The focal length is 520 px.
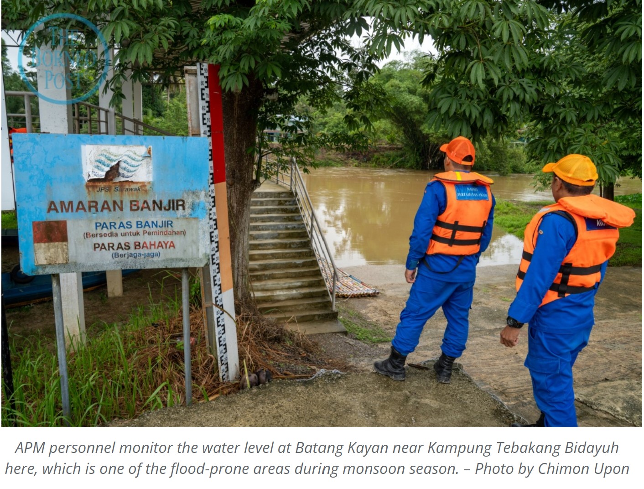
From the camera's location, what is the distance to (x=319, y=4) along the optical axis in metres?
3.71

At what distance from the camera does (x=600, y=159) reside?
3.62 meters

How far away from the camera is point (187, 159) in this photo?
301 centimetres

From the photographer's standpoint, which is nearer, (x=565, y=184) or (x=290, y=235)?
(x=565, y=184)

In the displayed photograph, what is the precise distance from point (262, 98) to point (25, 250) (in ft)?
9.75

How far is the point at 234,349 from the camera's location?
3623mm

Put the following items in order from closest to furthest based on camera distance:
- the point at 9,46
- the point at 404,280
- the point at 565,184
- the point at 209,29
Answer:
the point at 565,184 → the point at 209,29 → the point at 9,46 → the point at 404,280

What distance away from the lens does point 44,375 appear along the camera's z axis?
136 inches

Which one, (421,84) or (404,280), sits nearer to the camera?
(421,84)

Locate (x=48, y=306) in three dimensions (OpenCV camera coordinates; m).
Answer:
(-3.93, 0.89, 7.46)

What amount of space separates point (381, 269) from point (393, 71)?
848 inches

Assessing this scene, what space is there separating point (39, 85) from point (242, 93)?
2.13m

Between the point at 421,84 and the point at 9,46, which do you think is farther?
the point at 9,46

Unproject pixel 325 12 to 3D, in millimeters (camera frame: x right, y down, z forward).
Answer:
(28, -1650, 3686)

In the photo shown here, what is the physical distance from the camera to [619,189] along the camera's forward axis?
31766 millimetres

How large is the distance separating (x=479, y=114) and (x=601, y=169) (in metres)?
0.96

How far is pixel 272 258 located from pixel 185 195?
5.51 m

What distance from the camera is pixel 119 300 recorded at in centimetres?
770

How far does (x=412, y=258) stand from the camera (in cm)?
358

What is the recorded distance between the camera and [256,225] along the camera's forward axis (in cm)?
888

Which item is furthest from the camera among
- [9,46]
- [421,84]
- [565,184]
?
[9,46]

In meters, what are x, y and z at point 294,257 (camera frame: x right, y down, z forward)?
(-0.46, 0.22, 8.59)

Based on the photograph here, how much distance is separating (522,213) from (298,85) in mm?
17534
